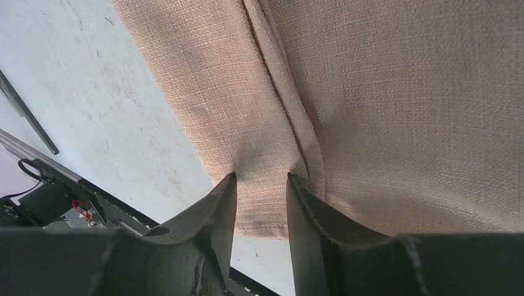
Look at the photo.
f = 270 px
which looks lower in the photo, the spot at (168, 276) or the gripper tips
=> In the photo, the spot at (168, 276) appears lower than the gripper tips.
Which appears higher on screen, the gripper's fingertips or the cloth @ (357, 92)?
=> The cloth @ (357, 92) is higher in the image.
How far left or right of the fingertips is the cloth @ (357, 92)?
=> I'd say 3.8cm to the right.
